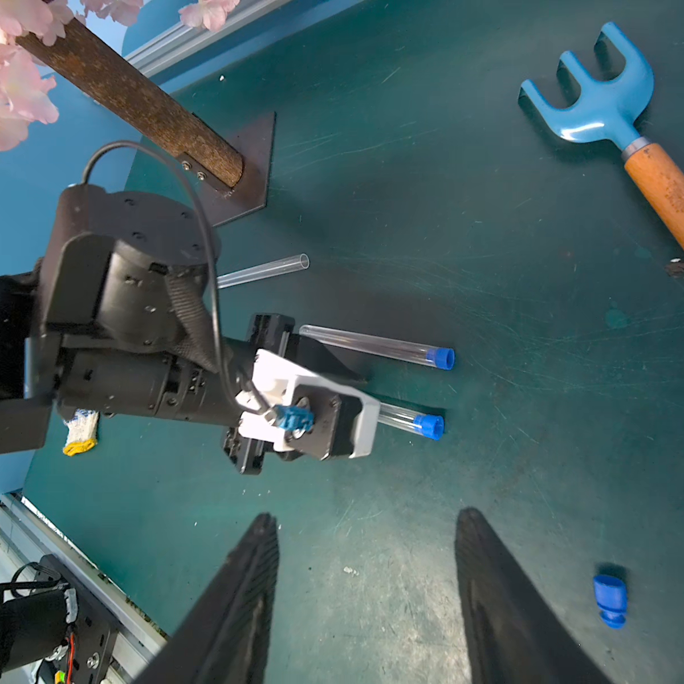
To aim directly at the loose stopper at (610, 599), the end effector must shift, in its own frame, down.
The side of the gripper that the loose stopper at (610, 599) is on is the right.
